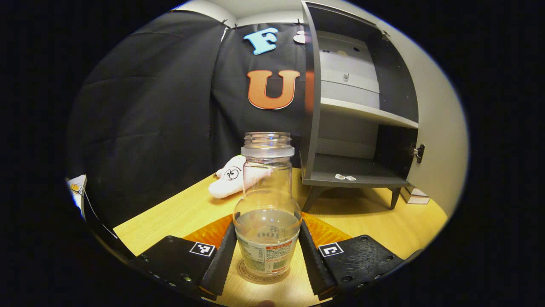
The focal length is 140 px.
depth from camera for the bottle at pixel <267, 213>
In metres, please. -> Approximately 0.092 metres.
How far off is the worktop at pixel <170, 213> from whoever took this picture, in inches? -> Maybe 9.4 inches.
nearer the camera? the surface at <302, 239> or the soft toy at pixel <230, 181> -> The surface at <302, 239>.
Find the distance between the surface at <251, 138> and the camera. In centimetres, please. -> It's roughly 9.8 centimetres from the lens.
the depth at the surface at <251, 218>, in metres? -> Its depth is about 0.091 metres.
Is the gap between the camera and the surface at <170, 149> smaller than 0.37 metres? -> No
